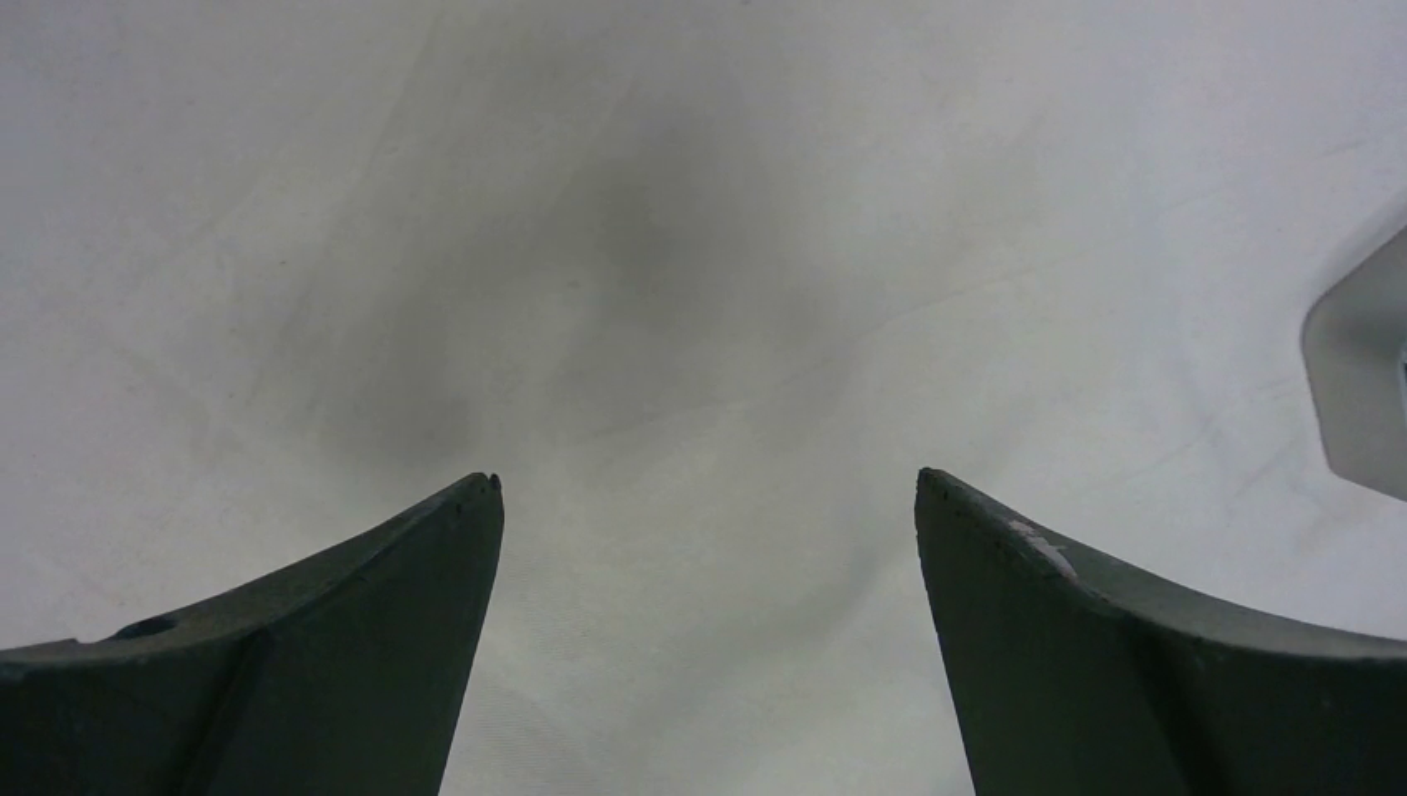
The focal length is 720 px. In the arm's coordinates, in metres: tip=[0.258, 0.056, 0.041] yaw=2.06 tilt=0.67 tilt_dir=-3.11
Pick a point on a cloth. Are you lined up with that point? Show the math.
Cloth: pixel (696, 261)
Going straight down, the gripper lands at: (665, 443)
Offset right in the picture ~ 0.008 m
Offset up in the picture ~ 0.045 m
Picture right, in the arm's axes = (cos(yaw), sin(yaw)) = (cos(2.06), sin(2.06)) = (-0.470, 0.883)
Picture up, in the arm's axes = (-sin(yaw), cos(yaw)) = (-0.883, -0.470)
Move = offset right * picture right + offset up * picture up = 0.008 * (-0.470, 0.883) + 0.045 * (-0.883, -0.470) = (-0.043, -0.014) m
New position = tip + move = (0.258, 0.056) + (-0.043, -0.014) = (0.215, 0.042) m
Length of the move = sqrt((-0.043)**2 + (-0.014)**2) = 0.045 m
Lined up (within 0.02 m)? 0.045 >= 0.02, so no
